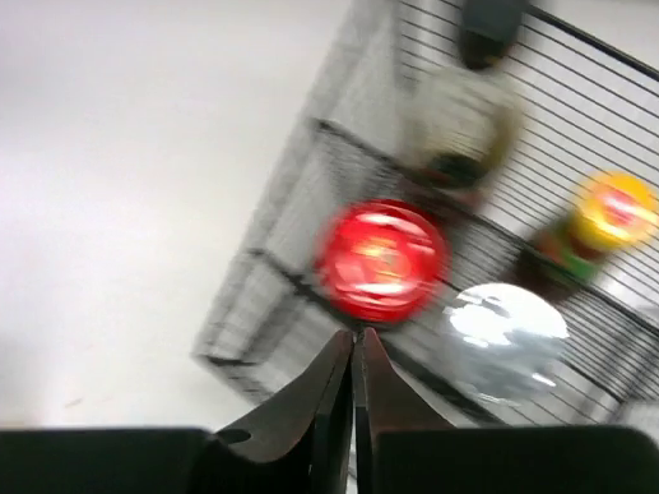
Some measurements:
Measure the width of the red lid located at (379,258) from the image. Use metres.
0.063 metres.
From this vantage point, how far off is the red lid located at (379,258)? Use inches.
10.1 inches.
